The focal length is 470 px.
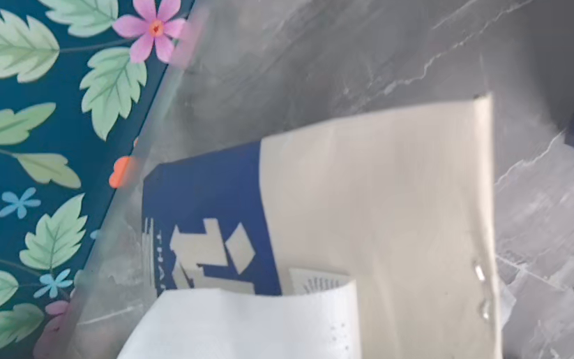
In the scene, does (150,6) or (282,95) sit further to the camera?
(150,6)

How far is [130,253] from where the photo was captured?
468 millimetres

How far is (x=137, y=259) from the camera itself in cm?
46.3

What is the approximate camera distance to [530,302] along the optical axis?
0.251 meters

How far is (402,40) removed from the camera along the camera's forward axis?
0.311 m

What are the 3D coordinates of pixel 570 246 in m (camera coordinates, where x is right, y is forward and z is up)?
(0.163, 0.238, -0.035)

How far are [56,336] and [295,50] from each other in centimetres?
36.9

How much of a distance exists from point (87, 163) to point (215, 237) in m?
0.334

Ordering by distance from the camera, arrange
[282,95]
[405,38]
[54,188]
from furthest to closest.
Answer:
[54,188] → [282,95] → [405,38]

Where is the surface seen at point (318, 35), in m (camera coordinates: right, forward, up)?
(0.026, 0.352, 0.096)

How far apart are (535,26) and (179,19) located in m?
0.299

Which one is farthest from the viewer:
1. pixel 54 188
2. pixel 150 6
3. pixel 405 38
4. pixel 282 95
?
pixel 54 188

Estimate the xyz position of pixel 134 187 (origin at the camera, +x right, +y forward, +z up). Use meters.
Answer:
(-0.124, 0.464, -0.009)

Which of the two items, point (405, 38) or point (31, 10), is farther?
point (31, 10)

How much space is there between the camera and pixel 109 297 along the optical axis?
48.6 centimetres

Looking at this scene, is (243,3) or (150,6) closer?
(243,3)

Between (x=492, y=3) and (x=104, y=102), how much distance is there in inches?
12.61

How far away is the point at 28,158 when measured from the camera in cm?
43.7

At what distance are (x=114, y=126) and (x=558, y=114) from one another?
0.367 metres

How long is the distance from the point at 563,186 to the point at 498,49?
8.9 cm

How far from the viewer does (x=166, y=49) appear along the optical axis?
1.494ft

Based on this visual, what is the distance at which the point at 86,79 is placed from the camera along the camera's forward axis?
432 mm

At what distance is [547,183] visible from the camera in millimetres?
249
